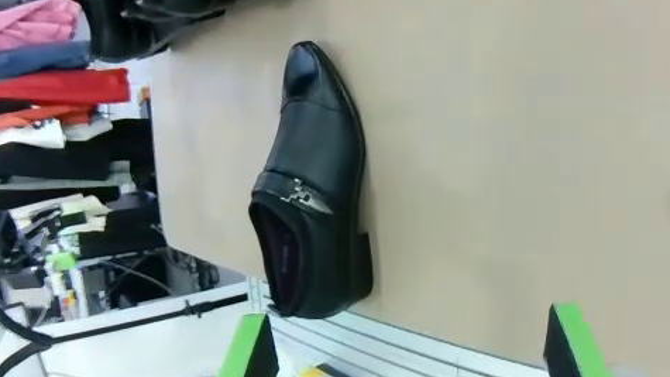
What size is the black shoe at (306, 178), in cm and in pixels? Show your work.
True span ≈ 27.1 cm
Edge pixels: (299, 43), (315, 316)
Span in pixels = √((315 - 299)² + (316 - 43)²) = 273 px
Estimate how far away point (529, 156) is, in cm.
37.5
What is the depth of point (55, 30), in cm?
160.5
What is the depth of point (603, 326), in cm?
34.4
